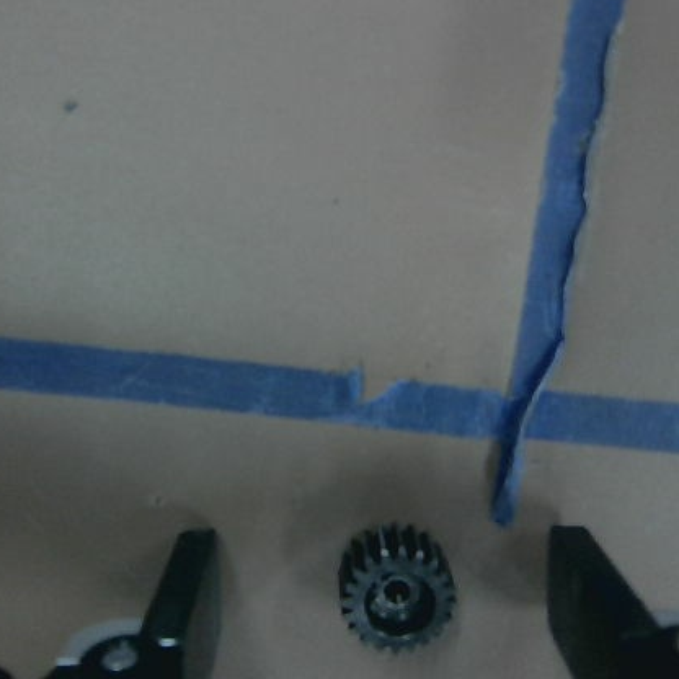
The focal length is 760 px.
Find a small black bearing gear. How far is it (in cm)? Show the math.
Position in the image: (395, 580)
Edge pixels: (375, 531), (414, 647)
Apparent span = sqrt((414 - 375)**2 + (647 - 531)**2) = 122 px
Actual span ~ 2.2 cm
Depth = focal length * actual span / apparent span = 760 * 2.2 / 122 = 13.7 cm
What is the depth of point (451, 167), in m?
0.14
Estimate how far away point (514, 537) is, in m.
0.15
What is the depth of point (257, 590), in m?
0.15
